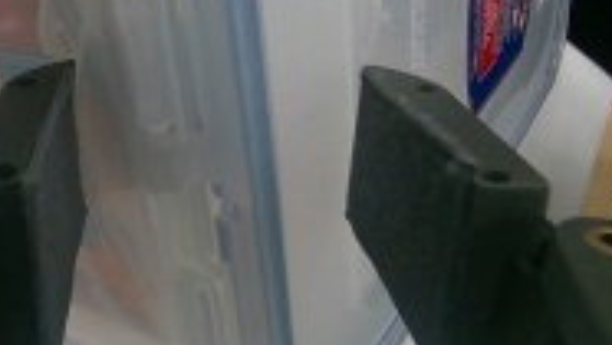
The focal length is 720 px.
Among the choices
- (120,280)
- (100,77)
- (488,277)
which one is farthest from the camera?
(120,280)

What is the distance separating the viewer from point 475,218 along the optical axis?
3.31 inches

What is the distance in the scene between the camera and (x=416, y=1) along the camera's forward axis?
17.2cm

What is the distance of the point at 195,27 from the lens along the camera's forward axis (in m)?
0.099

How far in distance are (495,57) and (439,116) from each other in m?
0.140

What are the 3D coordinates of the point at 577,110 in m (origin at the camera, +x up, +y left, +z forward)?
(0.039, -0.162, 0.472)

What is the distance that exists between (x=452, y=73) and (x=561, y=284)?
5.24 inches

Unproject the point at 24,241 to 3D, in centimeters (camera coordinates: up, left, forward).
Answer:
(-0.8, 3.2, 7.7)

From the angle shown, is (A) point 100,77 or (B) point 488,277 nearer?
(B) point 488,277

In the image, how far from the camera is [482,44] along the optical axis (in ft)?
0.716

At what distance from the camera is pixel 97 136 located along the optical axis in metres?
0.127

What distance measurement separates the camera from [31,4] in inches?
4.66

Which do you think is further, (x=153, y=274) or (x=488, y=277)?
(x=153, y=274)

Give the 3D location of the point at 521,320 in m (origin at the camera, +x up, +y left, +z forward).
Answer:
(-0.016, -0.023, 0.085)

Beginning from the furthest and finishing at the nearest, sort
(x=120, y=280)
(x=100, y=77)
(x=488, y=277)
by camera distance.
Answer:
1. (x=120, y=280)
2. (x=100, y=77)
3. (x=488, y=277)

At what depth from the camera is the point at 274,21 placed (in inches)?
4.12

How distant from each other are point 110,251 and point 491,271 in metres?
0.085

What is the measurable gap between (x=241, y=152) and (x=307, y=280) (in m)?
0.038

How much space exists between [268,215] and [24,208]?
1.74 inches

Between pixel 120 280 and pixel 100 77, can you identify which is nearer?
pixel 100 77

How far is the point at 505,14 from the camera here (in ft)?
0.750

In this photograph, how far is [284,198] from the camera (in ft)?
0.388
